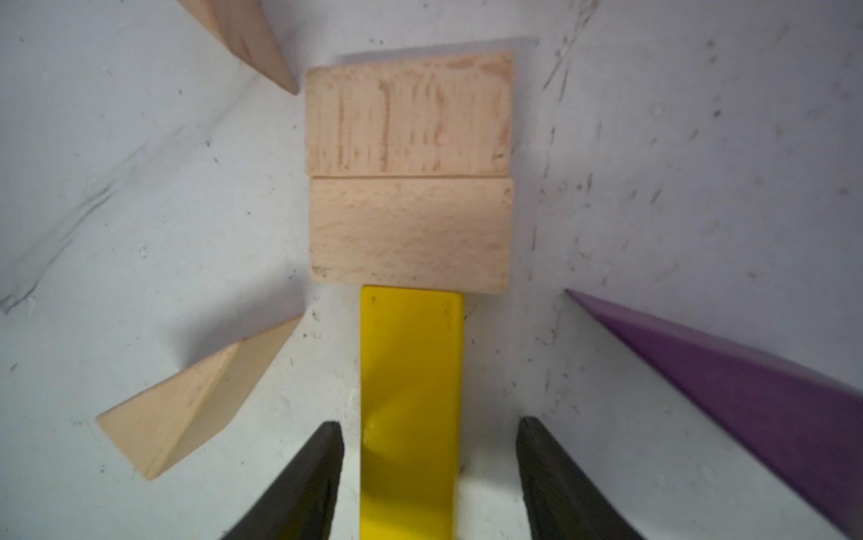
> If the end effector should aim straight at the hub at (410, 186), what in-plane move is needed (centimeters)?
left by 0.5, up by 6.8
> The yellow stem at (410, 355) — how far ahead of the fingertips along the approach axis (centimeters)? Digits only.
1.0
> Which way and how far, horizontally and vertically, to line the fingers up with the yellow stem at (410, 355) (centimeters)?
left by 0.6, up by 2.3
> I need the approach-axis distance from the fingertips to the hub at (410, 186). Give it in centimeters. Digits only.
2.5
